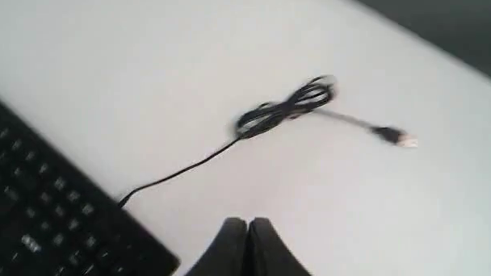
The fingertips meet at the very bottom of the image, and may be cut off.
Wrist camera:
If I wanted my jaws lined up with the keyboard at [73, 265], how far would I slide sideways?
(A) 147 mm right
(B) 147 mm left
B
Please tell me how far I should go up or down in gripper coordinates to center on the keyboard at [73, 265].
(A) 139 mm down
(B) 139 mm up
A
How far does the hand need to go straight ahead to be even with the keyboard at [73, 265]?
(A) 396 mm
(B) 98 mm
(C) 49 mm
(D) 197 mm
D
